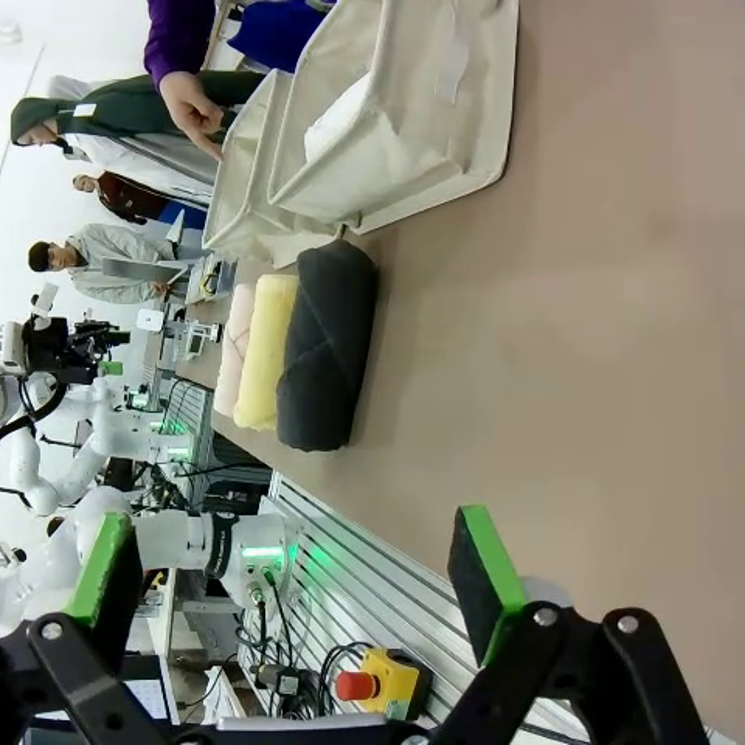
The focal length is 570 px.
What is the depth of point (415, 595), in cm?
67.8
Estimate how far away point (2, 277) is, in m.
4.667
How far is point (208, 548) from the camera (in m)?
1.013
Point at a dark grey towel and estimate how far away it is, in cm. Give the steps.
Location: (328, 337)
Edge pixels: (309, 451), (344, 241)
Size in pixels = √((344 − 309)² + (451 − 241)²) = 213 px
Real size ≈ 21.9 cm
Depth = focal length × real size / size in pixels = 570 × 21.9 / 213 = 58.6 cm
